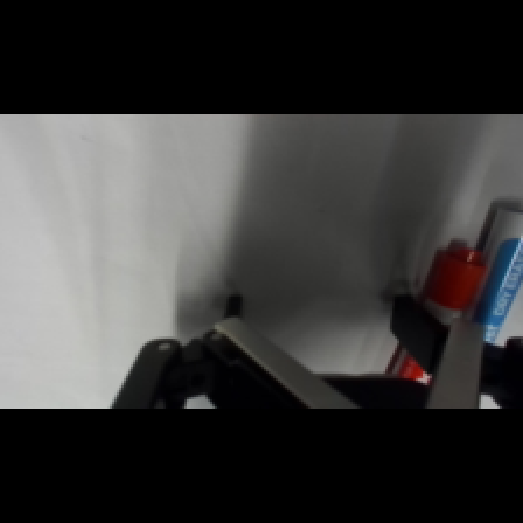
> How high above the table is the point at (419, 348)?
3.3 centimetres
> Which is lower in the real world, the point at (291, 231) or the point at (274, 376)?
The point at (291, 231)
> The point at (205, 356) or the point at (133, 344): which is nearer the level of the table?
The point at (133, 344)
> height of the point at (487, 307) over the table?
2.3 centimetres
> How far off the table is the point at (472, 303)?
2.2 centimetres
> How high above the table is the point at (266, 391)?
6.8 centimetres
